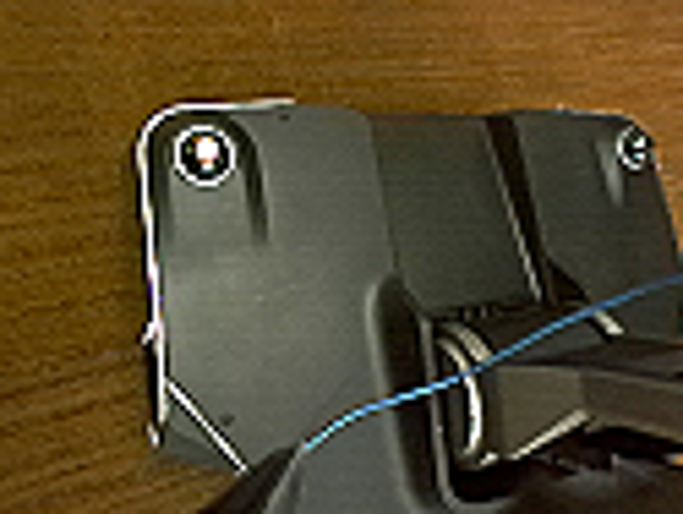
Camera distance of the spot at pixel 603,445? Its depth is about 13.8 inches.
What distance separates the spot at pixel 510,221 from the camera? About 23.0 inches.
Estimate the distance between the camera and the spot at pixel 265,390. I'd estimate 17.0 inches.
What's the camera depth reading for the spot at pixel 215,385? Approximately 16.8 inches.
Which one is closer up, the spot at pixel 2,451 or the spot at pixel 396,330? It looks like the spot at pixel 396,330 is nearer.
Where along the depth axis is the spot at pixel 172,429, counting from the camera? 16.7 inches from the camera.
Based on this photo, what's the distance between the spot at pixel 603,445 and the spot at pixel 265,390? My estimate is 10.7 inches.
